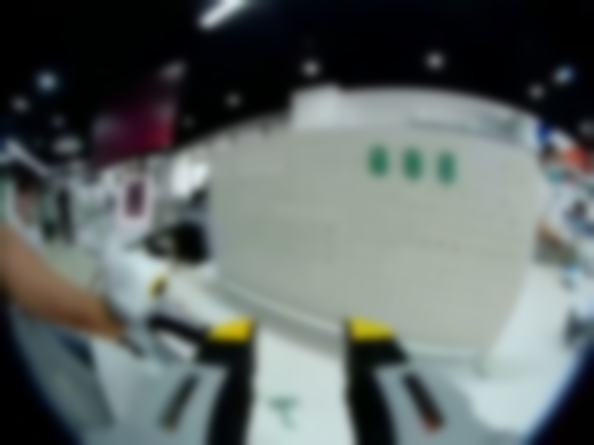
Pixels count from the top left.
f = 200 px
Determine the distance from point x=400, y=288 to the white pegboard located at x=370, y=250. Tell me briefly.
I get 81 millimeters.
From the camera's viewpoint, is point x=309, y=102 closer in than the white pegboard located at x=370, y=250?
no
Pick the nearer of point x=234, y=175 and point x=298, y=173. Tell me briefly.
point x=298, y=173
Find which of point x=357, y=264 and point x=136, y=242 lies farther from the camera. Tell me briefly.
My answer is point x=136, y=242.
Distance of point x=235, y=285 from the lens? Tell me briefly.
Roughly 491 millimeters.
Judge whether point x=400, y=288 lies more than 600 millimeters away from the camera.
no
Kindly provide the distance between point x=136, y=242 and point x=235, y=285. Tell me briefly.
They're about 434 millimeters apart.
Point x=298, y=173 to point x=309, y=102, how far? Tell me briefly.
Approximately 2803 millimeters.
